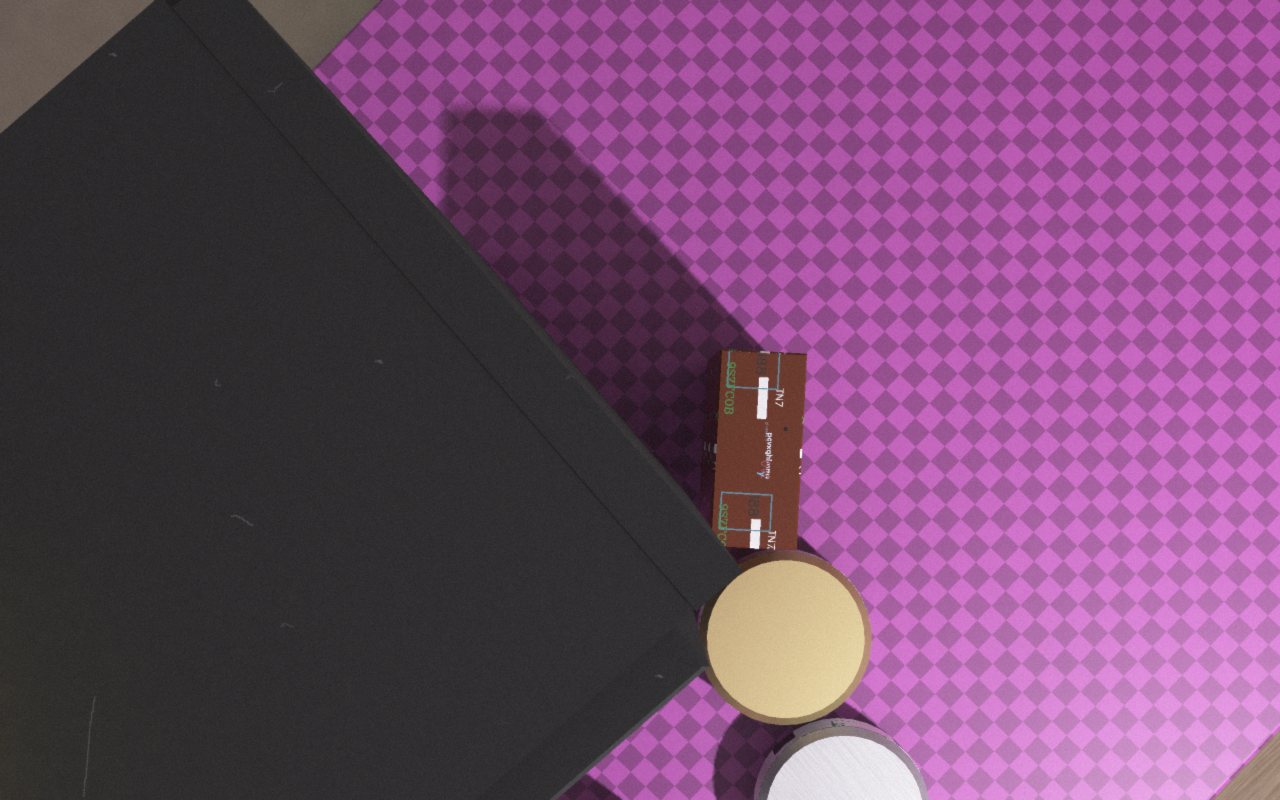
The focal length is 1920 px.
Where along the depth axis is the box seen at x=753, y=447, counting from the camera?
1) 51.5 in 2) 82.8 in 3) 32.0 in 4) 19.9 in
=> 3
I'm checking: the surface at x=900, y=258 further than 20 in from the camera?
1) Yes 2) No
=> 1
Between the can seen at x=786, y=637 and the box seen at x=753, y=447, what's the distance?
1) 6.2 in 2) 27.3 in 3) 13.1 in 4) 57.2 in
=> 1
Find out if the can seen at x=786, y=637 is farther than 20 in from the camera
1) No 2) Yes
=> 2
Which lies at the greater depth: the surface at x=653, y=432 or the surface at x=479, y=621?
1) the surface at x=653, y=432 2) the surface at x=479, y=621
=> 1
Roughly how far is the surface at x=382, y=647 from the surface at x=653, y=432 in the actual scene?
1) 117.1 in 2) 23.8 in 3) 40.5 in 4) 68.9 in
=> 2
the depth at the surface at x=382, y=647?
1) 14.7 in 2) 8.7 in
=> 1
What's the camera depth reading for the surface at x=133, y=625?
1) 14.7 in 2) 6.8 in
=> 1
